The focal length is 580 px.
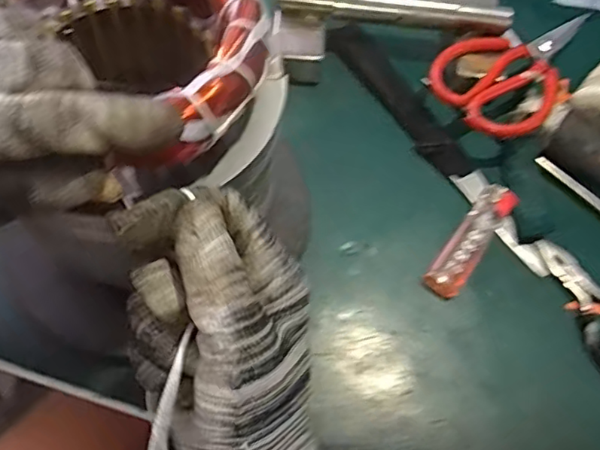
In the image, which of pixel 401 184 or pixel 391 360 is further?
pixel 401 184

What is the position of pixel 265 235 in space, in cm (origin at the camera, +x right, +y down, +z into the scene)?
(-1.3, 0.4, 22.4)

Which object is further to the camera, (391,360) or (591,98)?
(591,98)

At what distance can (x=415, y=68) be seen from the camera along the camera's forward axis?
0.471 meters

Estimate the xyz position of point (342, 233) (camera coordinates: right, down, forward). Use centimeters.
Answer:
(2.9, 0.6, 39.2)

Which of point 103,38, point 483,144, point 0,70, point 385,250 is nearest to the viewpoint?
point 0,70

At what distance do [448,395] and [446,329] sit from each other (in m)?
0.041

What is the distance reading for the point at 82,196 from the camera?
219 millimetres

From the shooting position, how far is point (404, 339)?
364 millimetres

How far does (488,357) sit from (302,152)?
0.184m

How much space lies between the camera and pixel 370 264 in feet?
1.260

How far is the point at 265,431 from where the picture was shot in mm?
198

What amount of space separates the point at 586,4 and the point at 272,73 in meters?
0.373

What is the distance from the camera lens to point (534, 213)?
399mm

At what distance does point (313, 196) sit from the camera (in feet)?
1.312

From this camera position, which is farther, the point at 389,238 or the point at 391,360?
the point at 389,238

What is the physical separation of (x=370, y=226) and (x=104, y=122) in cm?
23.1

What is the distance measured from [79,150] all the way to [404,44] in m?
0.342

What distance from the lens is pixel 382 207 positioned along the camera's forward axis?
1.327 feet

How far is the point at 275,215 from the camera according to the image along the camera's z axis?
0.377 meters

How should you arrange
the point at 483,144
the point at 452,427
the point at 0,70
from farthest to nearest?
1. the point at 483,144
2. the point at 452,427
3. the point at 0,70

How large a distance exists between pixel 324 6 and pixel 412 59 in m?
0.088

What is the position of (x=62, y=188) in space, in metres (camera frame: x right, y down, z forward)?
(-0.087, -0.013, 0.213)
